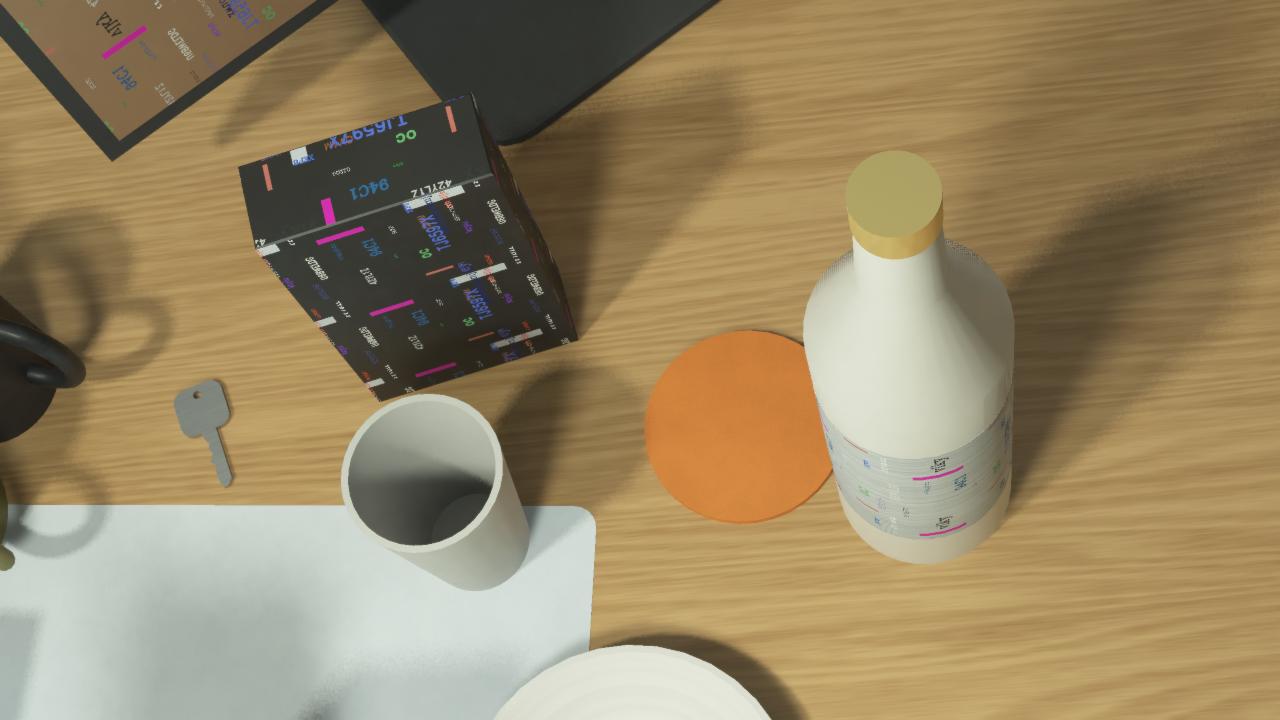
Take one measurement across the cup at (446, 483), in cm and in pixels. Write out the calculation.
Actual size ≈ 6.7 cm
Edge pixels: (404, 558), (484, 418)
Apparent size = √((484 − 404)² + (558 − 418)²) = 161 px
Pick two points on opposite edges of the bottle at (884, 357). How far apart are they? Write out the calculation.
Actual size ≈ 7.3 cm
Edge pixels: (806, 357), (1013, 357)
Apparent size = 1013 − 806 = 207 px
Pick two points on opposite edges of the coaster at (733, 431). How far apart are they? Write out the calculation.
Actual size ≈ 9.0 cm
Edge pixels: (711, 337), (754, 522)
Apparent size = √((754 − 711)² + (522 − 337)²) = 190 px
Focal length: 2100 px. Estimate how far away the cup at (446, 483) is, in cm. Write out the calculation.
Depth = focal length × actual size ÷ apparent size = 2100 × 6.7 ÷ 161 = 87.4 cm
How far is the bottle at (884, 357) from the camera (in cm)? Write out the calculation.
Depth = focal length × actual size ÷ apparent size = 2100 × 7.3 ÷ 207 = 74.1 cm
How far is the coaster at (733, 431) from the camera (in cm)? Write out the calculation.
Depth = focal length × actual size ÷ apparent size = 2100 × 9.0 ÷ 190 = 99.5 cm
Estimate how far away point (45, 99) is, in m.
1.076
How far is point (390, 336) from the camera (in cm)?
92.4
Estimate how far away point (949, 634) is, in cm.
90.6
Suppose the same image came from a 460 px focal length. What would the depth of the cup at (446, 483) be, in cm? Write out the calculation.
Depth = focal length × actual size ÷ apparent size = 460 × 6.7 ÷ 161 = 19.1 cm
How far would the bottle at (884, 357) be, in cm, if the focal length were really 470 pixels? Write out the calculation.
Depth = focal length × actual size ÷ apparent size = 470 × 7.3 ÷ 207 = 16.6 cm
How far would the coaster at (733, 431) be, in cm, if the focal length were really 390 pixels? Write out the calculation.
Depth = focal length × actual size ÷ apparent size = 390 × 9.0 ÷ 190 = 18.5 cm
